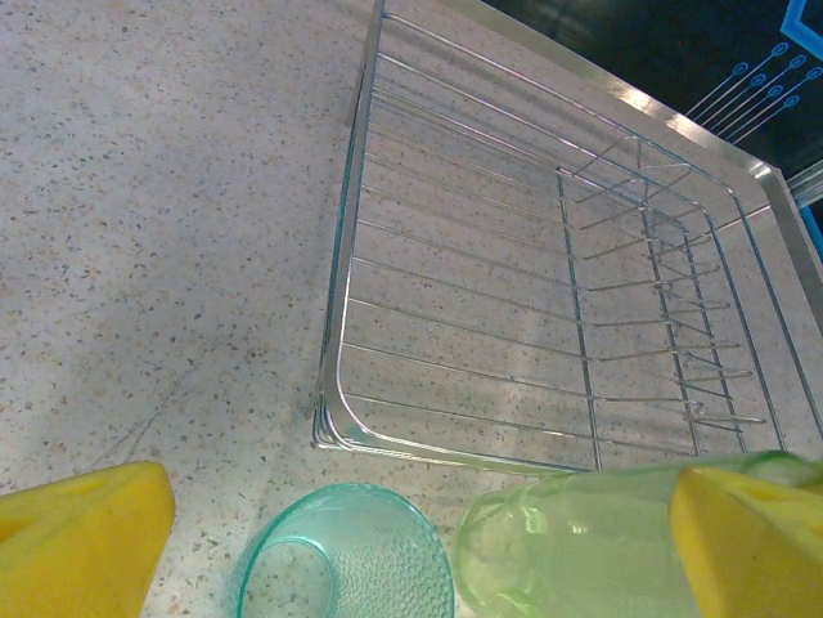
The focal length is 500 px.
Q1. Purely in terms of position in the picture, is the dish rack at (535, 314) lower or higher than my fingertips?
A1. higher

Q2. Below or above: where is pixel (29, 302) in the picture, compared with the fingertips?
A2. above

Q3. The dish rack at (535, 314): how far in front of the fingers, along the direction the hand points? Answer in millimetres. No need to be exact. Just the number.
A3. 291

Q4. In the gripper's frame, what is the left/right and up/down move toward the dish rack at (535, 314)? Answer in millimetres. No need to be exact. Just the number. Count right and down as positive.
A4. (93, 115)

